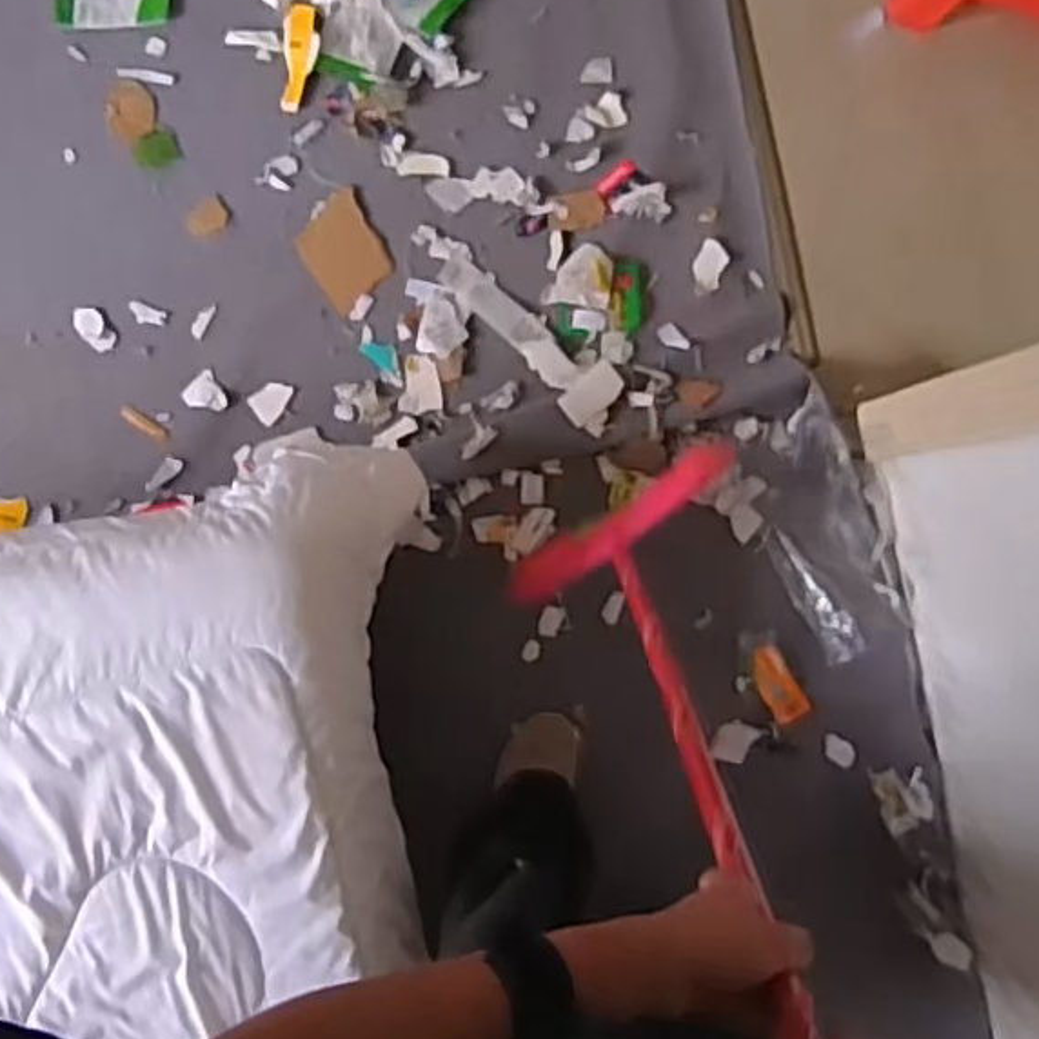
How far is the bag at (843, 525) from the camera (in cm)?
137.7
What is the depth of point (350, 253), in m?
1.497
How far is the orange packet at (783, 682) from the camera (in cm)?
143.3
